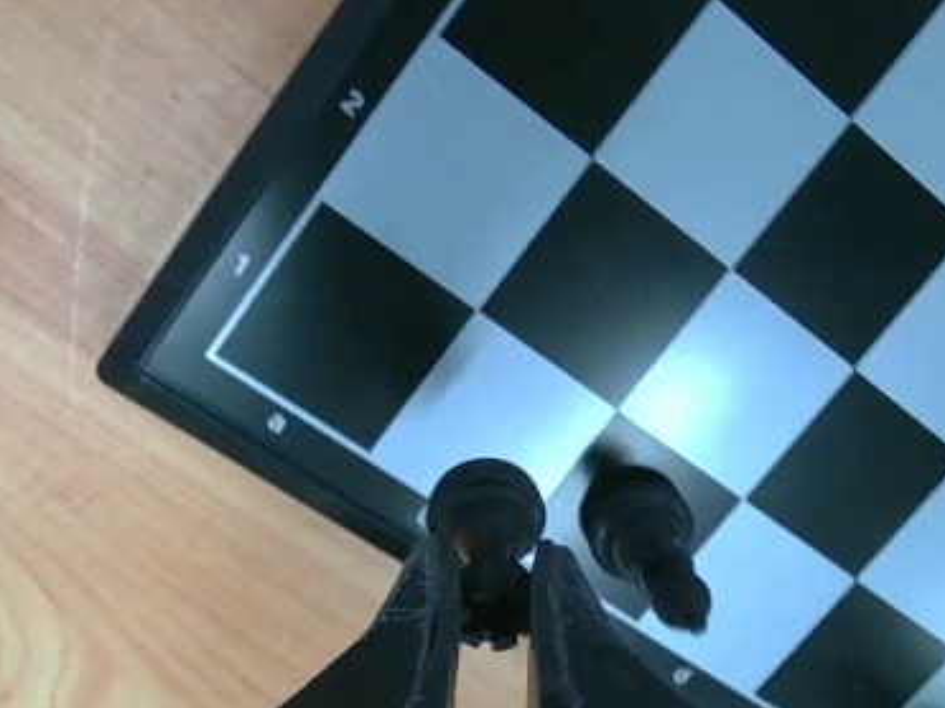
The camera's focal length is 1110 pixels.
[INFO] the black pawn at x=640, y=525 depth value: 19.6 cm.
[INFO] the board camera range: 19.0 cm.
[INFO] the black pawn at x=640, y=525 width, estimated: 1.7 cm.
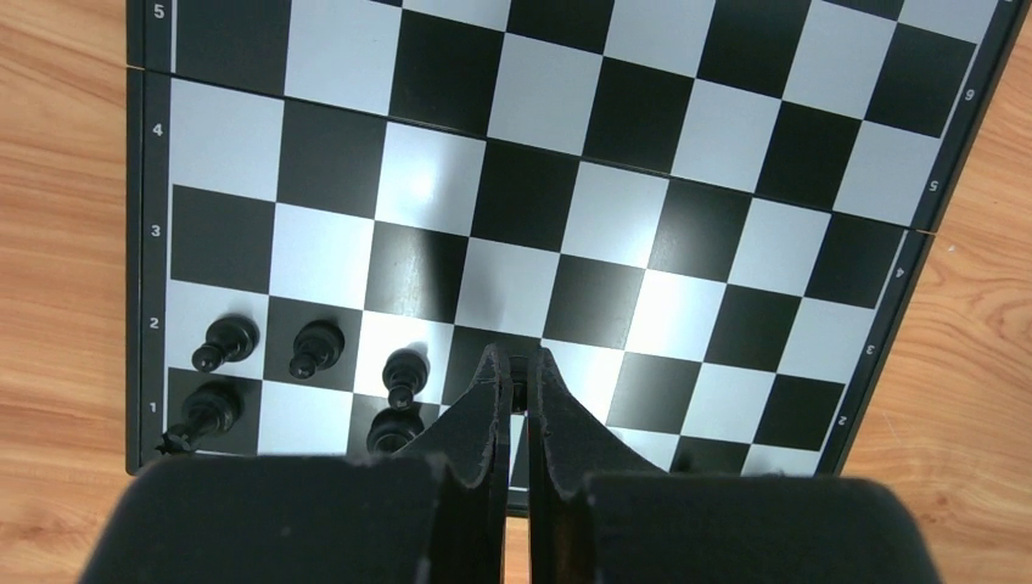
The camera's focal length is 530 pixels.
[INFO] the board depth value: 17.9 cm.
[INFO] the black pawn at x=320, y=337 camera range: 17.6 cm.
